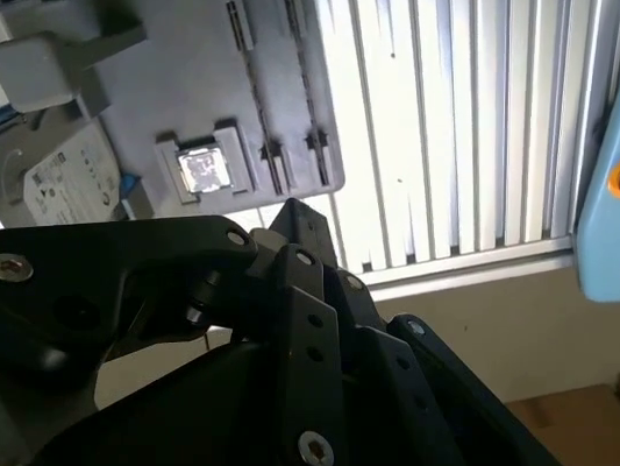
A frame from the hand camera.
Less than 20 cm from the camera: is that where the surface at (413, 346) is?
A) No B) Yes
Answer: B
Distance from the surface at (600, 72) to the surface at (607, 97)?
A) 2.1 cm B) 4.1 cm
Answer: A
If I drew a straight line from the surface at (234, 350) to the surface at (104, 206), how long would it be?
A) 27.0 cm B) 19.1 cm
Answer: A
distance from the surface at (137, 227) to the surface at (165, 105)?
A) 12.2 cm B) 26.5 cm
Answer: B
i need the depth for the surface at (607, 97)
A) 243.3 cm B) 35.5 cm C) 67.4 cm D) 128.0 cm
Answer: B
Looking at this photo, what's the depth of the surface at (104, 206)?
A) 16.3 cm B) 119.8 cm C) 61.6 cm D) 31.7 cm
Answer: D
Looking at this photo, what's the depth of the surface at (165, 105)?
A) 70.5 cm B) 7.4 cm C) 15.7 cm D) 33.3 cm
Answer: D
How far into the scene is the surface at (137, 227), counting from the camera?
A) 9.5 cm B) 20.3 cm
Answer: A
